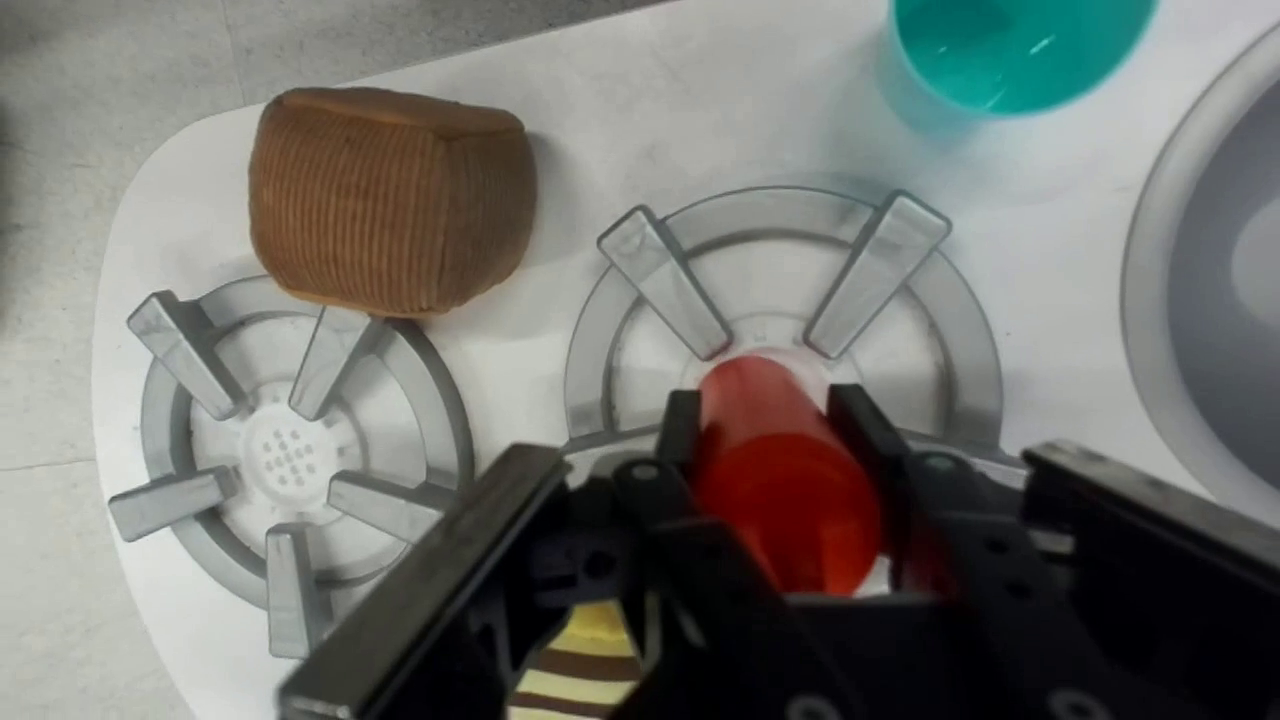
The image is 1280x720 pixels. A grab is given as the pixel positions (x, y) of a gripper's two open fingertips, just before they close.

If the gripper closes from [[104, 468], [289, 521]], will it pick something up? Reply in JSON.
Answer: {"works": false, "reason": "blocked"}

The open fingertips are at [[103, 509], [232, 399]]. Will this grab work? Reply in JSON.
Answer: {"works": false, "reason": "slips"}

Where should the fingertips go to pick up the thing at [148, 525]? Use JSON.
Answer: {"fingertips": [[167, 442], [216, 535]]}

